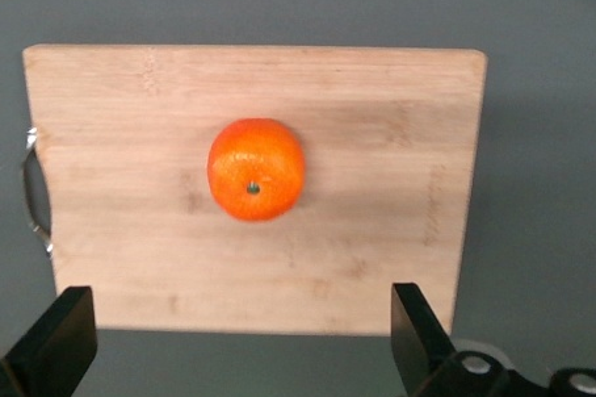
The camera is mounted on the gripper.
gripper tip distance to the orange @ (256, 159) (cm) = 16.8
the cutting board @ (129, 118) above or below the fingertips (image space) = above
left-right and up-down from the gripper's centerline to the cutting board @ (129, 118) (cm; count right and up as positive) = -10.0, 4.8
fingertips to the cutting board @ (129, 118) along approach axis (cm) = 22.0
